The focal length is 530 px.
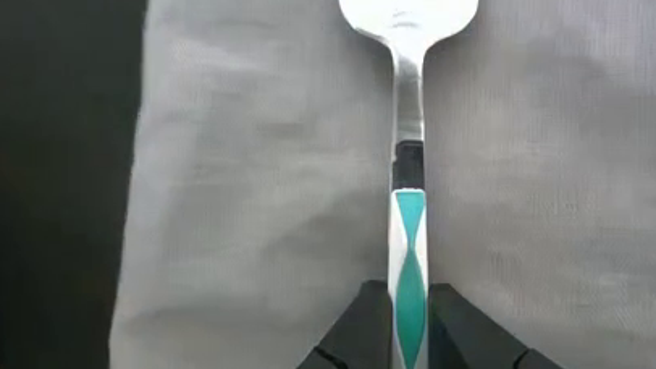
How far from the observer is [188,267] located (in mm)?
130

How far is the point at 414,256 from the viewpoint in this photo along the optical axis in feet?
0.359

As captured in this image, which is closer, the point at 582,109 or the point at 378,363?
the point at 378,363

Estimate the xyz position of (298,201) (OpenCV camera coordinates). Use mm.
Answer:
(-7, 4, 125)

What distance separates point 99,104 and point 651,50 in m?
0.131

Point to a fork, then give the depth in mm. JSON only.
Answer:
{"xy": [407, 112], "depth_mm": 116}

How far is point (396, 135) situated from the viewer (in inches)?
4.56

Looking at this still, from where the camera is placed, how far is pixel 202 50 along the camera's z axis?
13.1cm

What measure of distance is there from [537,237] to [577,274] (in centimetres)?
1.2

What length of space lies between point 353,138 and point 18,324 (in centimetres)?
9.7

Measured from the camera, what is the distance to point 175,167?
131 mm

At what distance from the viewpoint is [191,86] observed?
0.429 feet

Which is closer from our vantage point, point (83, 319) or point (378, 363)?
point (378, 363)

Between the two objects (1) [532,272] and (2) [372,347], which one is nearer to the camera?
(2) [372,347]

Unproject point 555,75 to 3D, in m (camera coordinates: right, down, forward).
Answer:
(0.051, -0.025, 0.117)

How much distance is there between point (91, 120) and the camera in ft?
0.450

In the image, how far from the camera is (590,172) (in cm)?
11.3

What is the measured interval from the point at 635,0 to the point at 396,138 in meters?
0.061

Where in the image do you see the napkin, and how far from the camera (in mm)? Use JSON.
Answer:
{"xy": [582, 177], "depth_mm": 114}
